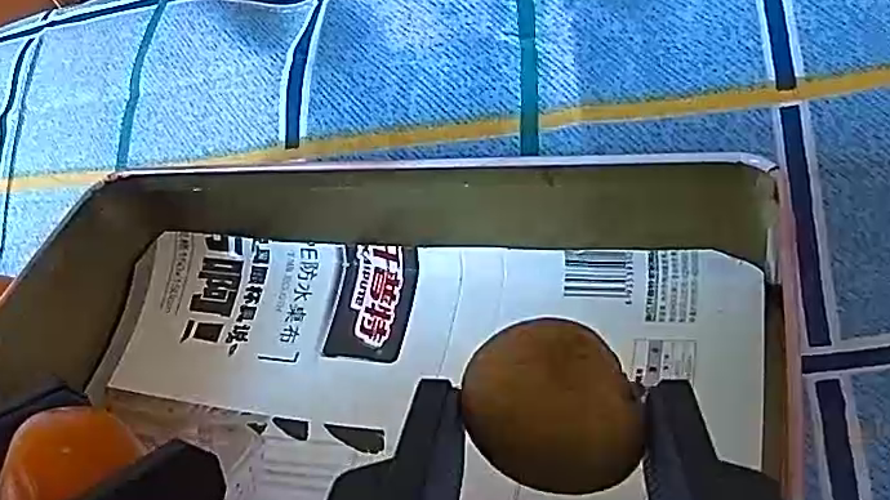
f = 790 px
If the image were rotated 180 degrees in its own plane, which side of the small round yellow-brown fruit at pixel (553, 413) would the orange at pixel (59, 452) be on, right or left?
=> Right.
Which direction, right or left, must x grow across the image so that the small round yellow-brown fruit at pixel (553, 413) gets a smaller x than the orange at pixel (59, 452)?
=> Left.
